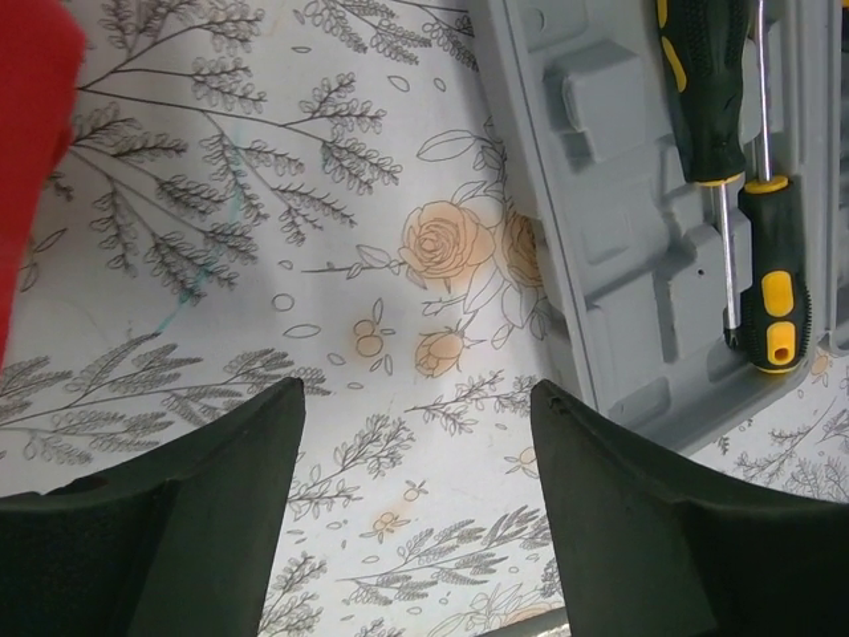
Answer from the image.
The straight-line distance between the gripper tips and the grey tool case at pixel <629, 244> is 0.106 m.
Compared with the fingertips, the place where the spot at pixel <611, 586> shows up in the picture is lower.
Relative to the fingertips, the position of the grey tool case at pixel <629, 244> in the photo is higher.
